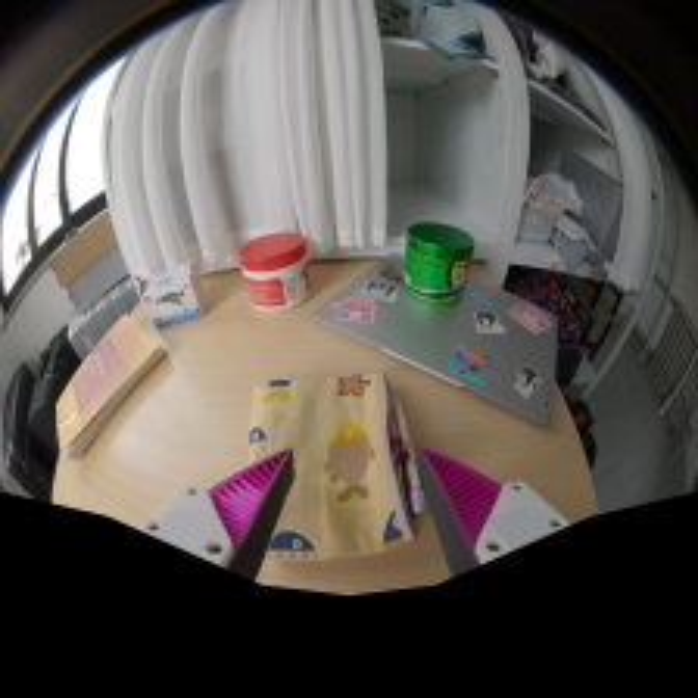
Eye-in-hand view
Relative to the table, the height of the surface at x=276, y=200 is 13.4 cm.
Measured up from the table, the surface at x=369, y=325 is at 1.5 cm.
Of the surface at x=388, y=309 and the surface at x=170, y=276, the surface at x=170, y=276 is higher.
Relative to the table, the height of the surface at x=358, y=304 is 1.7 cm.
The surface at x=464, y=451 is 0.0 cm above the table.
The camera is 22.8 cm above the table.
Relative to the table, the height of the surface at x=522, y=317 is 1.9 cm.
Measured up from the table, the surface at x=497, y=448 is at 0.0 cm.
